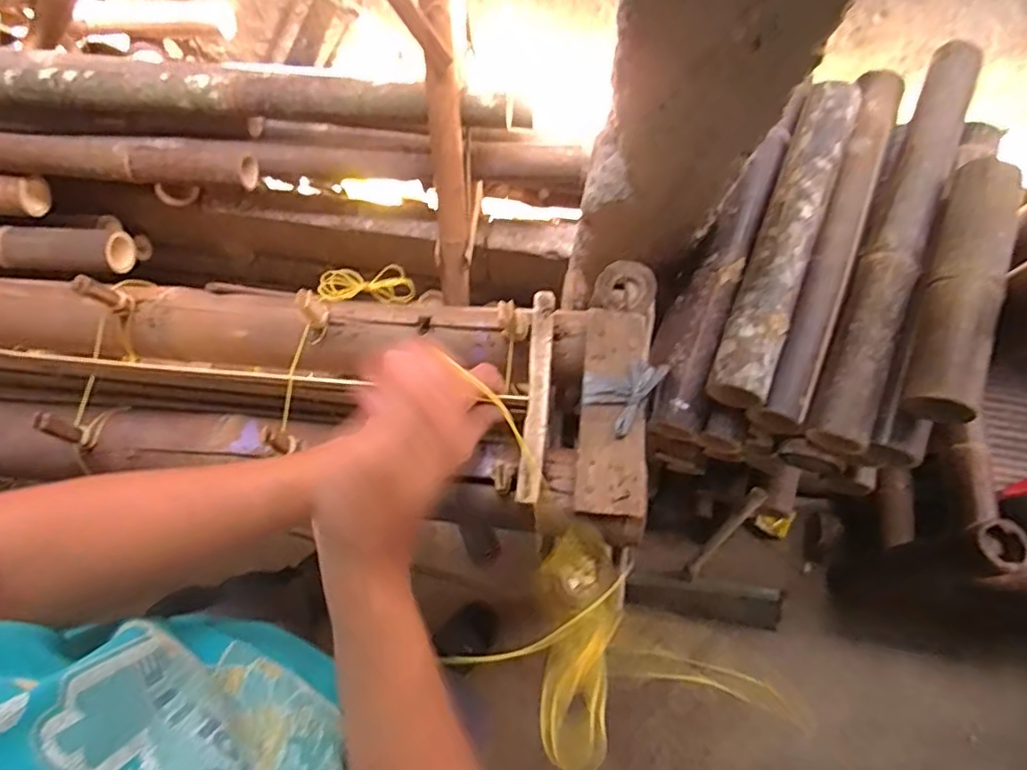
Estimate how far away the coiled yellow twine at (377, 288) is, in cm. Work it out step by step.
Endpoints: (318, 282), (414, 284)
Real size ≈ 10.6 cm
Size in the image = √((414 - 318)² + (284 - 282)²) = 96 px
Focal length ≈ 610 px
Depth = focal length × real size / size in the image = 610 × 10.6 / 96 = 67.4 cm
